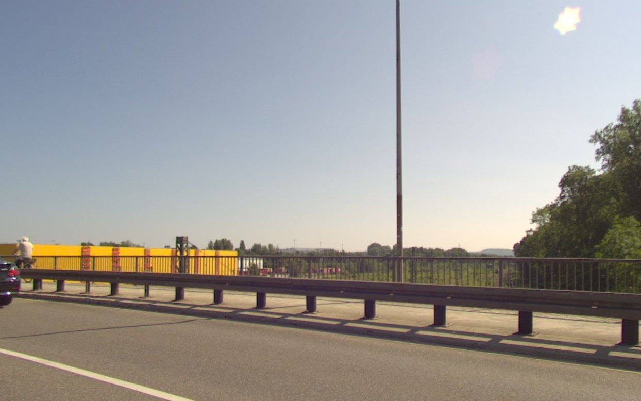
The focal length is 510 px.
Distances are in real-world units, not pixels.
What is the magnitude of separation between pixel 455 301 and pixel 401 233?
14.9 feet

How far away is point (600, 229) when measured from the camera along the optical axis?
73.8m

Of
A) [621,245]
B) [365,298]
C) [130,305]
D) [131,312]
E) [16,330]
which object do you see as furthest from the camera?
[621,245]

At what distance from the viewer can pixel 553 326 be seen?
305 inches

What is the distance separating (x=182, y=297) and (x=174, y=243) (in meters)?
9.68

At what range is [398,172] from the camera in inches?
476

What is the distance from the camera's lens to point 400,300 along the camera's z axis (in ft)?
26.3

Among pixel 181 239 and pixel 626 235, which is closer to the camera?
pixel 181 239

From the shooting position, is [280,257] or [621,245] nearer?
[280,257]

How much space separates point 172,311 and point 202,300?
1775mm

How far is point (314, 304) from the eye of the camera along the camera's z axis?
9484 millimetres

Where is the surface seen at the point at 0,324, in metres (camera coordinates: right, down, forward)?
(-6.11, 2.32, 9.87)

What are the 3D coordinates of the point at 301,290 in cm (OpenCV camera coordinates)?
(-35, 161, 932)

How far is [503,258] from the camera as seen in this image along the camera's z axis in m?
10.1

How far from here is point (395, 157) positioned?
39.6ft

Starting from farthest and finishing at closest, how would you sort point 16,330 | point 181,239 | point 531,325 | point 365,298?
point 181,239
point 16,330
point 365,298
point 531,325

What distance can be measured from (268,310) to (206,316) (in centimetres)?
122

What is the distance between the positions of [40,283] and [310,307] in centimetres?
640

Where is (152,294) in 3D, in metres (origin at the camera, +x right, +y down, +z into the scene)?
(-4.52, 2.48, 13.85)

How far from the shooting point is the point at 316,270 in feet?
42.6

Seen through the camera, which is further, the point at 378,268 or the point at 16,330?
the point at 378,268

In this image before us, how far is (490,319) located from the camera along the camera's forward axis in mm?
8533

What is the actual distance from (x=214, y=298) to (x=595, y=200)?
7527 cm
